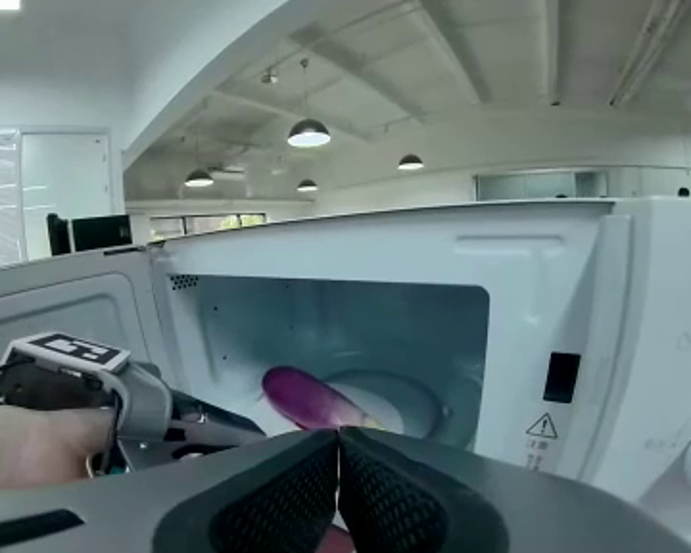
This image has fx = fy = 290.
[request] Range to pixel [354, 306]?
1) 9.0 inches
2) 34.8 inches
3) 17.7 inches
[reply] 3
[request] Can you tell how far pixel [356, 179] is from the camera?
1) 146.3 inches
2) 230.3 inches
[reply] 2
[request] How far back from the lens is pixel [392, 139]?
1) 99.0 inches
2) 214.7 inches
[reply] 2
